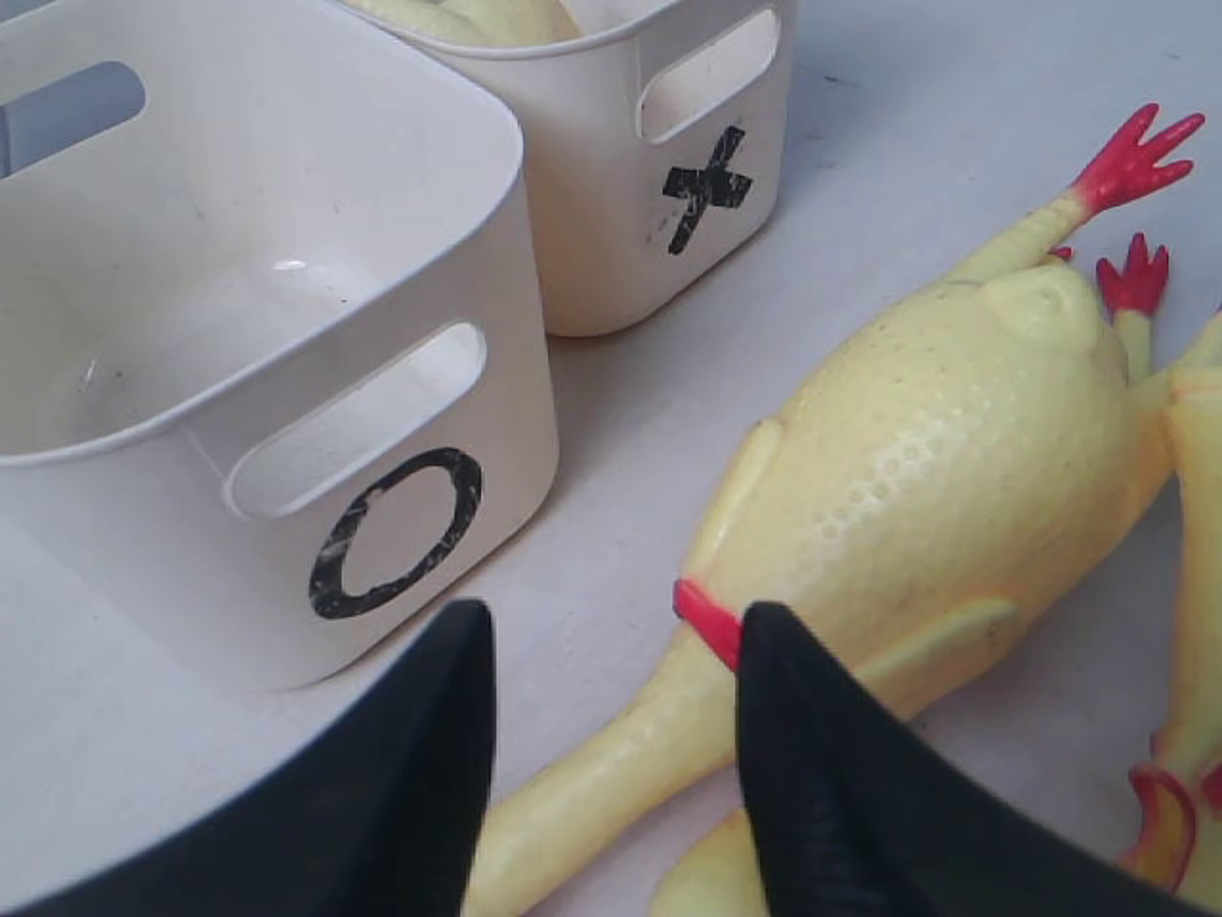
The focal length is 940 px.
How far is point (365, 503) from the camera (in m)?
0.27
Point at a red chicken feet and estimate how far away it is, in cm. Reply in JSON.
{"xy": [1127, 172], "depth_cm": 29.8}
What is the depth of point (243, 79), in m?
0.41
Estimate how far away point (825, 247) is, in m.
0.45
